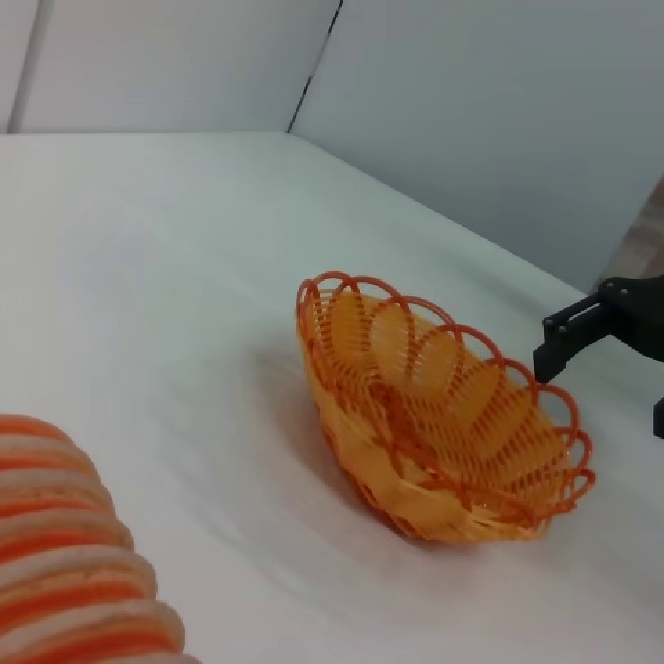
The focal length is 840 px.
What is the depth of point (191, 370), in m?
0.395
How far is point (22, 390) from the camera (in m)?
0.329
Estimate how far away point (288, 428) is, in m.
0.385
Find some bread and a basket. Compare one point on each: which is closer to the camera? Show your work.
Bread: pixel (46, 584), depth: about 19.7 cm
Basket: pixel (439, 432), depth: about 42.2 cm
Compare the depths: 19.7 < 42.2
Closer to the camera: bread
